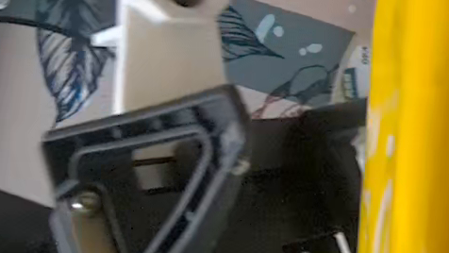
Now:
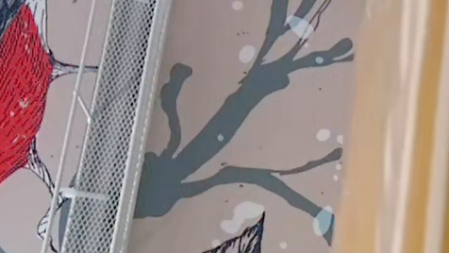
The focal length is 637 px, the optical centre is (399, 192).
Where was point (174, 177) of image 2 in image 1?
out of view
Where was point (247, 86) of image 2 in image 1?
out of view
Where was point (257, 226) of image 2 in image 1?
out of view
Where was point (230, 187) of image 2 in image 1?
out of view
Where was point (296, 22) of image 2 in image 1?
out of view
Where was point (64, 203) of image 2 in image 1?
out of view
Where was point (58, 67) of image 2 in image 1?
out of view
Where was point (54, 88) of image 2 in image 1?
out of view
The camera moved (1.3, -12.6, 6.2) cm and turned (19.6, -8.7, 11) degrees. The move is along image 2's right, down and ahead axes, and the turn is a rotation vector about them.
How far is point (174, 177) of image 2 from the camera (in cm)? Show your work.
In image 1: out of view, so can't triangulate
Estimated depth ≈ 63.4 cm
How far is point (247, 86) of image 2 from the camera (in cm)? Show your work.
In image 1: out of view, so can't triangulate
Estimated depth ≈ 67.0 cm
